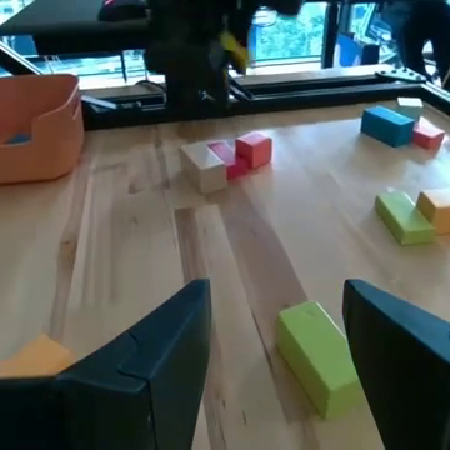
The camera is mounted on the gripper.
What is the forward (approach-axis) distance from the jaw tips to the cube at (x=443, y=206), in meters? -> ~0.233 meters
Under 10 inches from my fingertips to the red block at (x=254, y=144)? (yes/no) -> No
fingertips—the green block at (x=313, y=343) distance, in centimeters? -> ~13.6 centimeters
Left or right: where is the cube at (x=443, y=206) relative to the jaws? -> Right
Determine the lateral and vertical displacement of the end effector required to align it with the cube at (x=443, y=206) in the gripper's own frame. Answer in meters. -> 0.158 meters right, then 0.050 meters down
